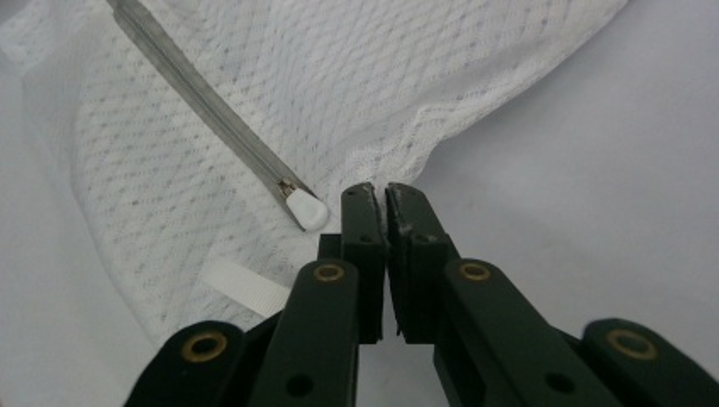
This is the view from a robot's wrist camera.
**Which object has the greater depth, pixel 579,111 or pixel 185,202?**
pixel 185,202

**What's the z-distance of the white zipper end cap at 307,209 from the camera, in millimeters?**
129 millimeters

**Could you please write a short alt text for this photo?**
A black robot gripper hovers over a white mesh fabric item with a grey zipper.

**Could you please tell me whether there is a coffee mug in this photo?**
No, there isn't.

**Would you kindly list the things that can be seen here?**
In view are a black gripper, white mesh fabric, a grey zipper with a white end piece, a white fabric strip and a plain pale surface.

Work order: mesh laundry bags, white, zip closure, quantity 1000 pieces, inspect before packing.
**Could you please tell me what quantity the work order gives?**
1000 pieces

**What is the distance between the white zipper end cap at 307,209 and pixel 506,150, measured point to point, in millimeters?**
73 millimeters

